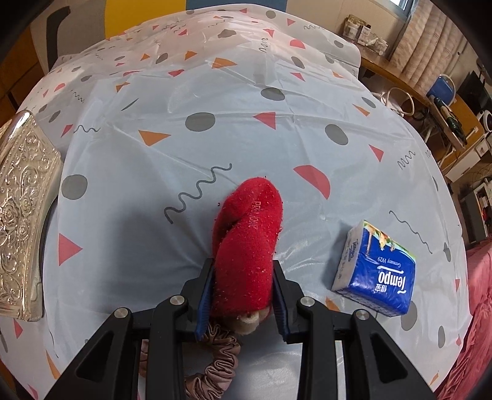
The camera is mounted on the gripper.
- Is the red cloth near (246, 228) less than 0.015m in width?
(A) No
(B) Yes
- A
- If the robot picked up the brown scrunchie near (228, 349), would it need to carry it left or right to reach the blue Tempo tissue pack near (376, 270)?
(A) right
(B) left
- A
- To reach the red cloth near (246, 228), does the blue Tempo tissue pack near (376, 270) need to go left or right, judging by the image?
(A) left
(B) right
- A
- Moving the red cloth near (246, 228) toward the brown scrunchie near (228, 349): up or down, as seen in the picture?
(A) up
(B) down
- B
